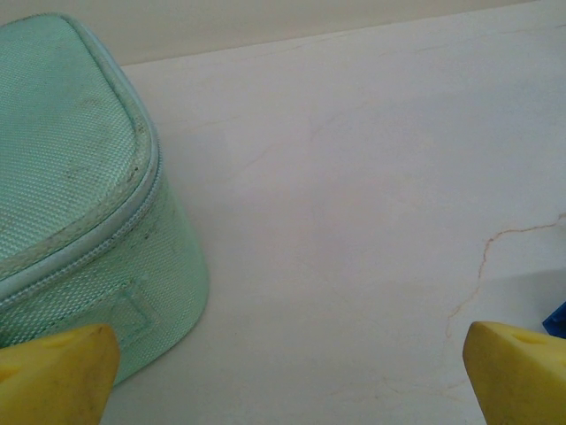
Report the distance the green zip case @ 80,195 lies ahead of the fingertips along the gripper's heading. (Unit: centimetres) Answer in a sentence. Along the gripper's pointing direction, the green zip case @ 80,195 lies ahead of the fingertips by 3.2 centimetres.
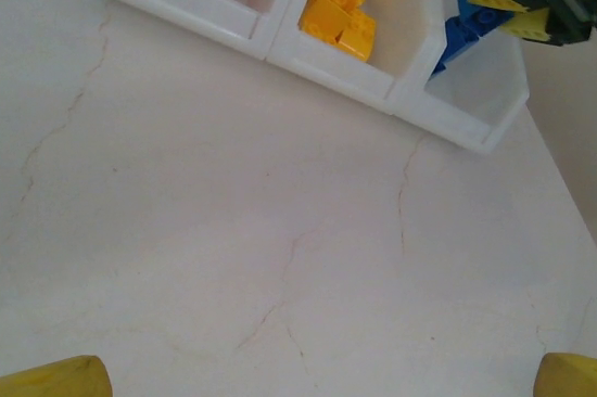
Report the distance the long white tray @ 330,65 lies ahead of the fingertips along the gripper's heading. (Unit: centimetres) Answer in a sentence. Along the gripper's pointing direction, the long white tray @ 330,65 lies ahead of the fingertips by 27.2 centimetres.
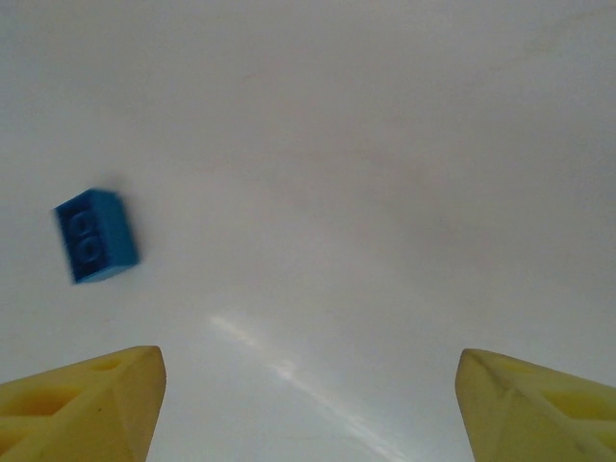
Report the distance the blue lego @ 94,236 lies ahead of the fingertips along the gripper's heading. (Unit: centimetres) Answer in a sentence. Along the gripper's pointing direction, the blue lego @ 94,236 lies ahead of the fingertips by 12.0 centimetres.
